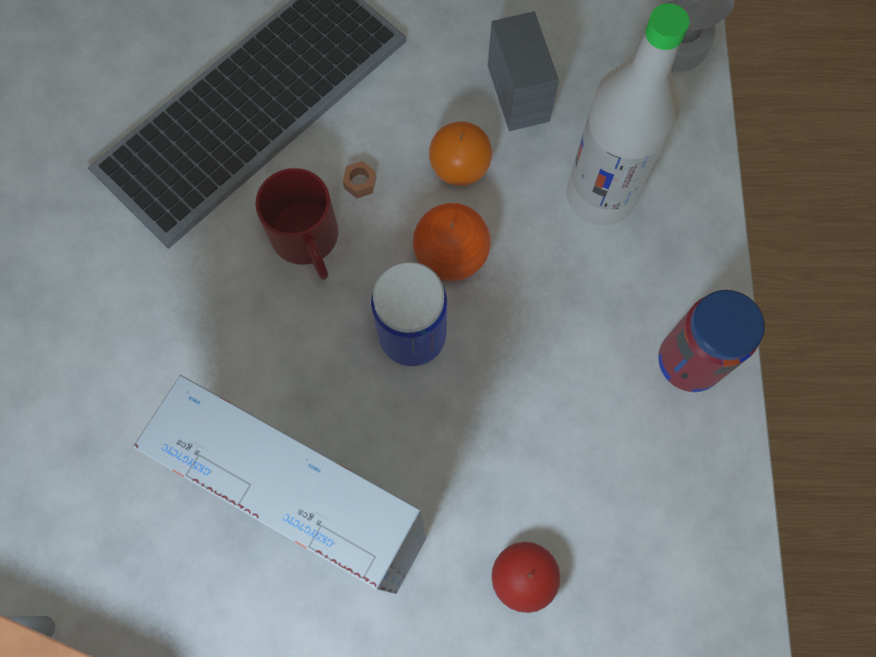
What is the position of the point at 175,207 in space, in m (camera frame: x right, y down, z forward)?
(-0.278, -0.128, 0.948)

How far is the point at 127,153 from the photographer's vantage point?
3.171 feet

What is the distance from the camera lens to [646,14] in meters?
1.037

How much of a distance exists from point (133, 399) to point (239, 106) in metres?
0.339

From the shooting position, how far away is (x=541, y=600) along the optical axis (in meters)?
0.799

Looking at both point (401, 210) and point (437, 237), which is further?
point (401, 210)

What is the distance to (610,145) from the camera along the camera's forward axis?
805 mm

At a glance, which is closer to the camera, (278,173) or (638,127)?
(638,127)

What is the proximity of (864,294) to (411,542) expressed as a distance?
4.894ft

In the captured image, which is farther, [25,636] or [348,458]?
[348,458]

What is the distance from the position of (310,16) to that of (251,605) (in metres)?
0.642

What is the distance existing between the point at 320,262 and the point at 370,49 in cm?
28.1

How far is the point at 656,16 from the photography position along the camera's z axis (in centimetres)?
68.3

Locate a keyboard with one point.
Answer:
(244, 111)

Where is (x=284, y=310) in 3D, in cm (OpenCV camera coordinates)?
(-16.0, -1.8, 93.1)

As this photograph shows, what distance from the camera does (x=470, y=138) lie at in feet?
3.024

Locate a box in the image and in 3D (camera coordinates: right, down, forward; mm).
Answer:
[285,485], at (-103, 106, 602)

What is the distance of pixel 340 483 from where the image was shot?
602 millimetres

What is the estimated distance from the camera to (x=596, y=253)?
0.949m
